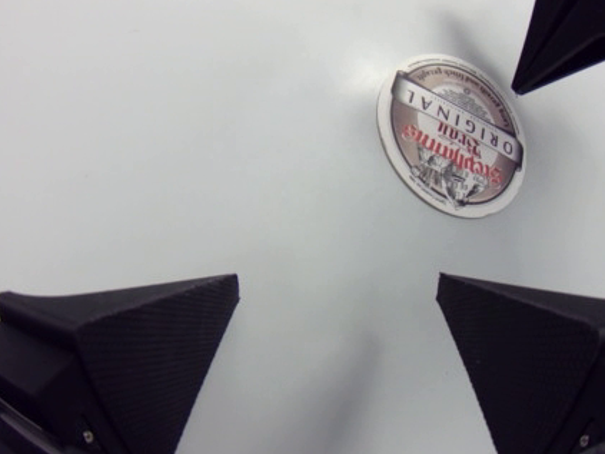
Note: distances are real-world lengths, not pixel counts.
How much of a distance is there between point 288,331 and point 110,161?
0.388 feet

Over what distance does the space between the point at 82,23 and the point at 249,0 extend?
0.12m

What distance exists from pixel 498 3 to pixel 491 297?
256 mm

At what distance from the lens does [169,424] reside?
6.9 cm

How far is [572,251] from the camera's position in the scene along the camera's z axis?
162 mm

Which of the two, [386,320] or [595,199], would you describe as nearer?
[386,320]

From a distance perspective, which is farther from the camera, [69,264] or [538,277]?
[538,277]

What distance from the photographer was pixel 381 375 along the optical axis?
141 mm

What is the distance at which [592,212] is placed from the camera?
6.63 inches

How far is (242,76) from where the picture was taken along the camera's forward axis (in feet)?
0.50

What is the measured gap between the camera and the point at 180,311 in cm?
7.9

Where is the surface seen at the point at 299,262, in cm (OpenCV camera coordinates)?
(-0.1, 1.6, 14.4)

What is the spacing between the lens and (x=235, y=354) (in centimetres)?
13.6

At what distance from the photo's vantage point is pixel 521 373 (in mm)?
64

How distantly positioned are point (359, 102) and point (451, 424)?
0.18 meters

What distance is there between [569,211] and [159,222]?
247 mm

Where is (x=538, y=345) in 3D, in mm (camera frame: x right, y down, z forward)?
(55, 30, 59)

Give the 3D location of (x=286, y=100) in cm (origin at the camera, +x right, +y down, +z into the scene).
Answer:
(-0.9, -6.2, 15.3)

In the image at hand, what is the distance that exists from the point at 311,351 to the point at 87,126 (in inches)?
6.29

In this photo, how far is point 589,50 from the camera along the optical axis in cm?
10.8

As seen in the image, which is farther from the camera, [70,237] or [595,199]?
[595,199]
